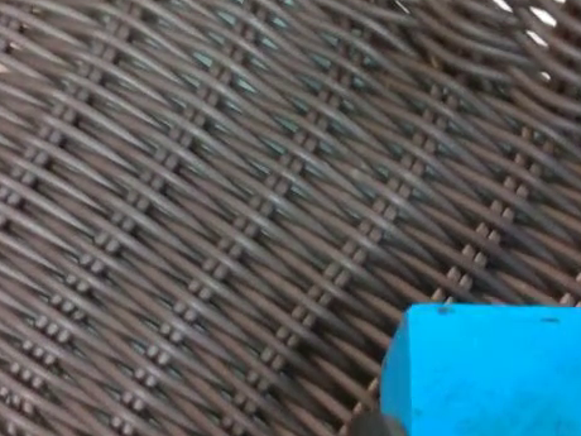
is the surface at <71, 410> closer than 5 in to the camera
(yes/no)
No.
Which is nearer to the camera, would you say: the surface at <137, 14> or the surface at <454, 315>? Answer in a sentence.
Of the surface at <137, 14> and the surface at <454, 315>, the camera is closer to the surface at <454, 315>.
What is the depth value of the surface at <205, 73>, in inches? Answer in a sentence.
The depth of the surface at <205, 73> is 6.8 in.
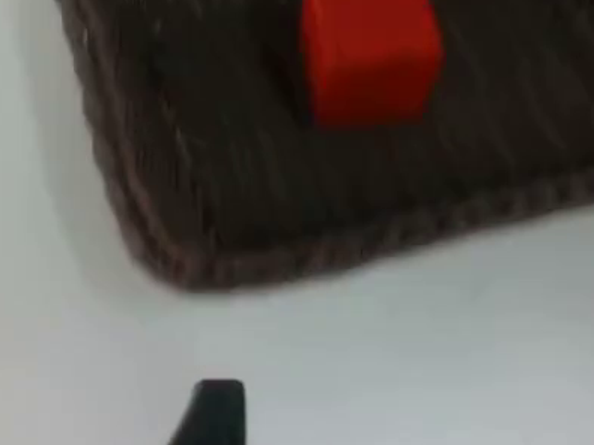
is the surface at <396, 343> closer than 30 in to the camera
(yes/no)
Yes.
What is the depth value of the surface at <260, 296>, in inches? Answer in a sentence.
The depth of the surface at <260, 296> is 15.9 in.
